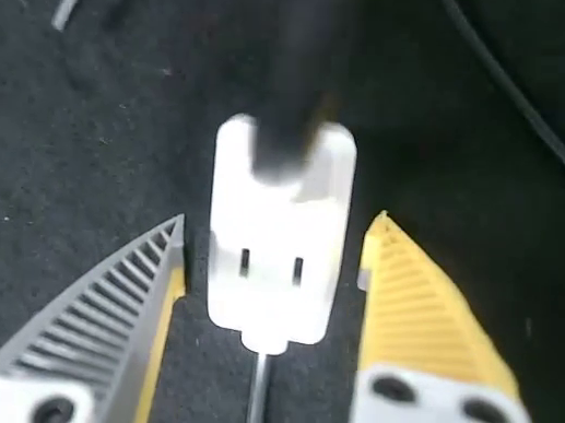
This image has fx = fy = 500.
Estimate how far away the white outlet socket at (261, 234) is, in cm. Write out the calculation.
True span ≈ 2.9 cm
Edges: (211, 230), (342, 242)
Span in pixels = sqrt((342 - 211)^2 + (242 - 230)^2) = 132 px
Distance = focal length * true span / span in pixels = 500 * 2.9 / 132 = 11.0 cm
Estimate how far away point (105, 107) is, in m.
0.136
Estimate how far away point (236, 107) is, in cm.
12.9
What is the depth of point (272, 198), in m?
0.109
